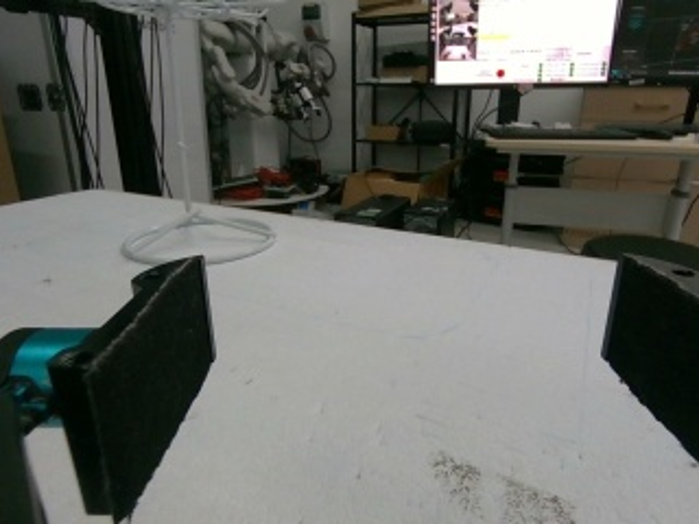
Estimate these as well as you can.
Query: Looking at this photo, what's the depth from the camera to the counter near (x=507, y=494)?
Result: ~6.6 in.
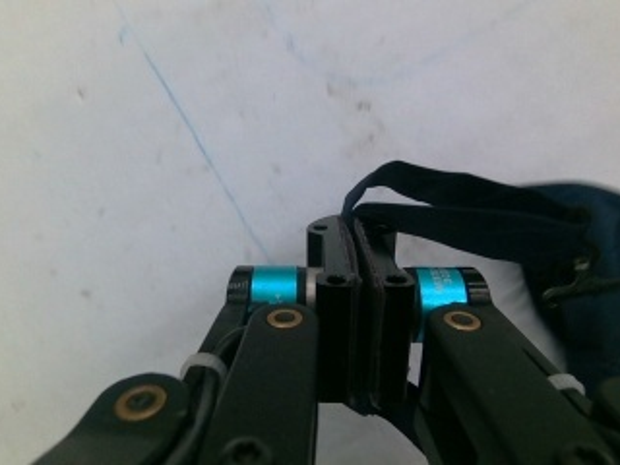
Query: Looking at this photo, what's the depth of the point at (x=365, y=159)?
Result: ~5.9 in.
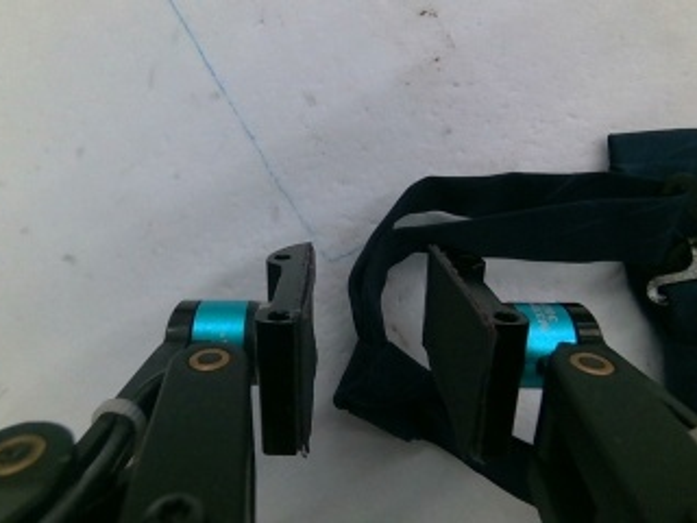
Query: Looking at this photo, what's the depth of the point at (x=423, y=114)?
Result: ~5.0 in.
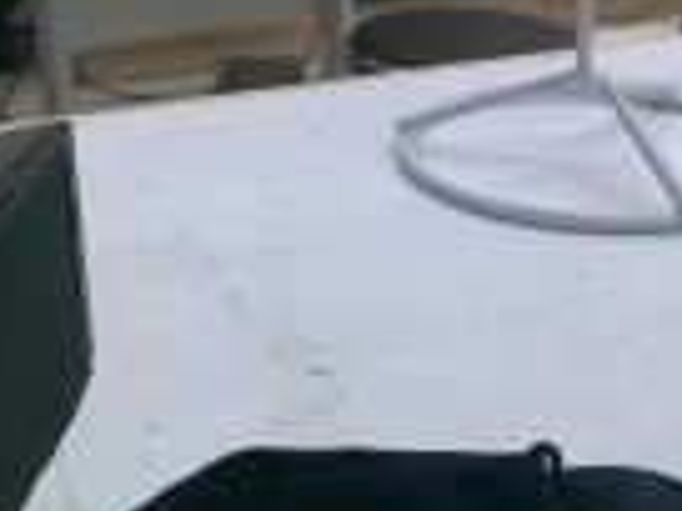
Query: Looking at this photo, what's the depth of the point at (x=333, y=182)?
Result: ~14.1 in.
